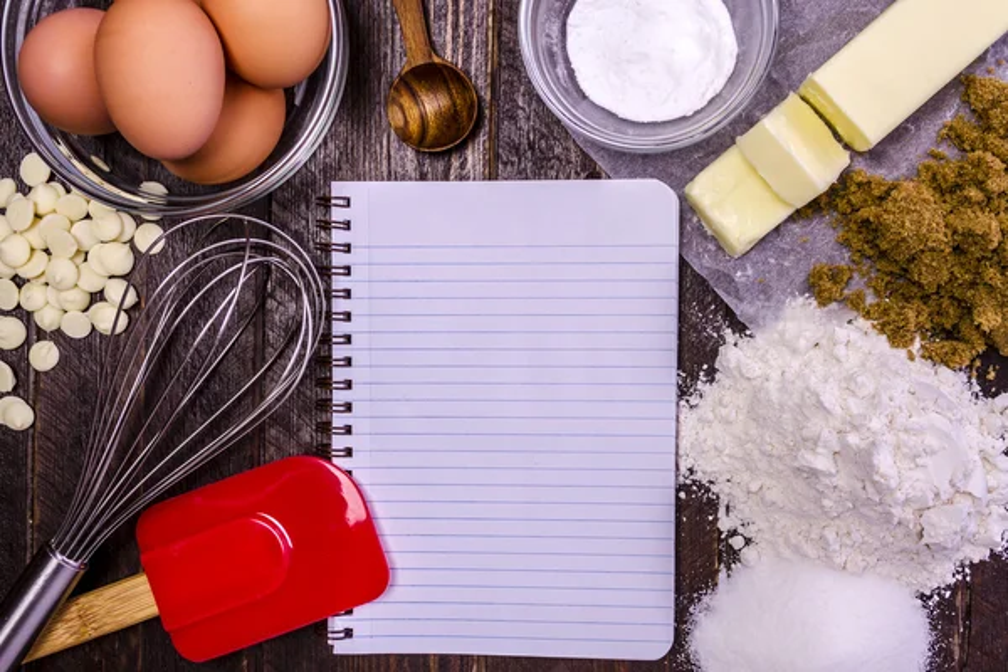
How long is the spiral wire binding in reality?
17.1 centimeters
To grasp the red silicone spatula, what opening width is needed?
6.2 centimeters
How wide should I open the fingers to get around the spiral wire binding?
1.0 centimeters
Width of the stick of butter at pixel (736, 202) please.
3.2 centimeters
